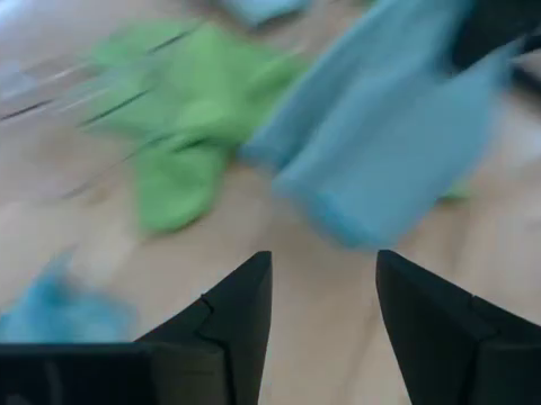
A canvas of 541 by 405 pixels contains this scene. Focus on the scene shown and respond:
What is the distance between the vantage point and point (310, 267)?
1.013 feet

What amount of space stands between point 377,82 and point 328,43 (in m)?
0.31

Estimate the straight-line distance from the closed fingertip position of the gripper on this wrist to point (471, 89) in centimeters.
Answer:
16.9

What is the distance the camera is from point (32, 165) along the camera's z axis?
296 mm

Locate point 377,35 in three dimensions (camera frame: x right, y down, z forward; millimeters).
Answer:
(63, -98, 211)

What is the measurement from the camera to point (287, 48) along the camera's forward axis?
1.492ft

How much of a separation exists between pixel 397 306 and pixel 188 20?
43.8 cm

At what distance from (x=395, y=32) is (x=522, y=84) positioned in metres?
0.50

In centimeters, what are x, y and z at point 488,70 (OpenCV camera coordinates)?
(12.8, -7.8, 20.6)

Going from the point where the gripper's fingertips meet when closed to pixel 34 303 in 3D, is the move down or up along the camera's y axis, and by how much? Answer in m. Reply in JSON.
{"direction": "down", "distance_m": 0.041}

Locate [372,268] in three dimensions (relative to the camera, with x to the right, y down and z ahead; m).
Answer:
(0.092, 0.059, 0.323)

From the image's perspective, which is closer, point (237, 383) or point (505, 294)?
point (237, 383)

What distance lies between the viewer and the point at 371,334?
0.952 feet

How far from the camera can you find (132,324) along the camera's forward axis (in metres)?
0.25

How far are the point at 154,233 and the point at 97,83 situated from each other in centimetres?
16.3

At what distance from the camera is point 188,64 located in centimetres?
36.0

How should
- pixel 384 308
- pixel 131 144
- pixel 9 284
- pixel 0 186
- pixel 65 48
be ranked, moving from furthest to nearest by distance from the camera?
pixel 65 48, pixel 131 144, pixel 0 186, pixel 9 284, pixel 384 308

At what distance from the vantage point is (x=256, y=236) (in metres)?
0.31

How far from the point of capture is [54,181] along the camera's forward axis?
0.29 m

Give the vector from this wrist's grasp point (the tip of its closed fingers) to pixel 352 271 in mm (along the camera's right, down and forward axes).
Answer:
(55, 41, 207)

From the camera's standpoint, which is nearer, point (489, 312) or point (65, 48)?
point (489, 312)

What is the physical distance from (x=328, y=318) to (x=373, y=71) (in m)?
0.19

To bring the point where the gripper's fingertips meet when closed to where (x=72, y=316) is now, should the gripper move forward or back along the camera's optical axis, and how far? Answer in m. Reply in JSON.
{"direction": "forward", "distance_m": 0.126}

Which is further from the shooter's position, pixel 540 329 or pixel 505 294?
pixel 505 294

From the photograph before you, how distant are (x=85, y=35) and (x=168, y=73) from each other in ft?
0.34

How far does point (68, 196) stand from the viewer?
290 mm

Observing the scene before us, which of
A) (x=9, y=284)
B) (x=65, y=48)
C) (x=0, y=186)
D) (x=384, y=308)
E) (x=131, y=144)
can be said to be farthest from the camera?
(x=65, y=48)
